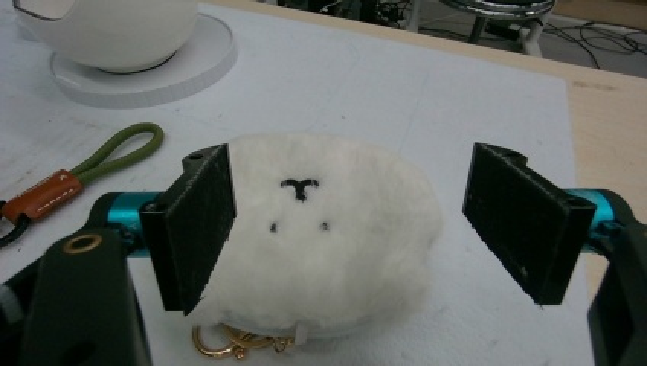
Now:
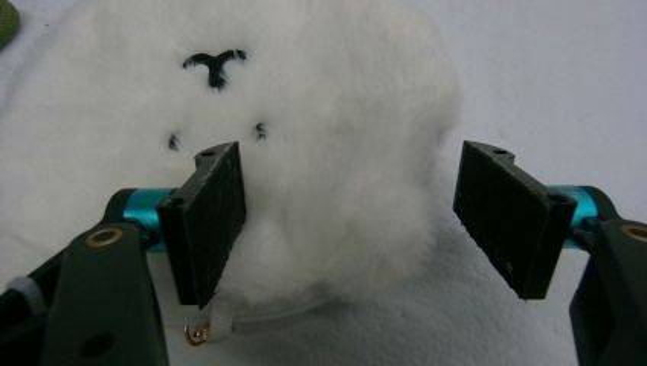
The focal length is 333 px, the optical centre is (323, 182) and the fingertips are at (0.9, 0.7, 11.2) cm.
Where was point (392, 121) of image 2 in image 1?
[409, 229]
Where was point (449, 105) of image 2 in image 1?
[437, 227]
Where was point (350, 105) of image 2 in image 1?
[380, 217]
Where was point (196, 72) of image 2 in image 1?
[288, 190]
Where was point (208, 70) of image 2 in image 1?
[295, 189]
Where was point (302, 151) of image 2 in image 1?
[351, 240]
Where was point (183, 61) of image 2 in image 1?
[281, 183]
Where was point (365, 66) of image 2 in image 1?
[389, 196]
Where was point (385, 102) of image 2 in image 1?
[403, 218]
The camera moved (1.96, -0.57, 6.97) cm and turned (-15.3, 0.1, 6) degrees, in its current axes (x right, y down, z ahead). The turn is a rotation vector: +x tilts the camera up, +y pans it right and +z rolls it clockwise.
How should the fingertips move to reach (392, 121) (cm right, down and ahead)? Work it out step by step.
Match in image 1: (409, 229)
Lens distortion: small, but the point shifts too little to triangulate reliably
Estimated depth: about 10.3 cm
Right of the camera = (x - centre x) * depth / focal length = (392 - 323) * 10.3 / 333 = 2.1 cm
Down from the camera = (y - centre y) * depth / focal length = (121 - 182) * 10.3 / 333 = -1.9 cm
From the fingertips = (right, down, depth) - fingertips = (2.1, -1.9, 10.3) - (0.9, 0.7, 11.2) = (1.2, -2.6, -0.9) cm
Between the fingers? no
